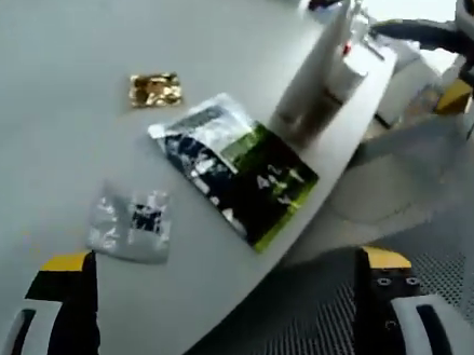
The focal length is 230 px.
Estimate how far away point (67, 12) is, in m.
0.355
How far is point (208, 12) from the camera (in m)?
0.471
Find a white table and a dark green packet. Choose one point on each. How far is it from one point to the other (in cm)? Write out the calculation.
White table: pixel (35, 106), depth ≈ 20.4 cm
Dark green packet: pixel (233, 168), depth ≈ 22.0 cm
Offset in the image plane ≈ 24.2 cm
Depth offset = 22.0 - 20.4 = 1.6 cm
Distance = √(offset in the image plane² + depth offset²) = √(24.2² + 1.6²) = 24.3 cm
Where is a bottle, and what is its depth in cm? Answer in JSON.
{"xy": [342, 82], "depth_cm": 19.1}
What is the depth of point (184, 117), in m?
0.246
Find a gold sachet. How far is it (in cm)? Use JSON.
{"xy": [154, 90], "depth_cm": 26.1}
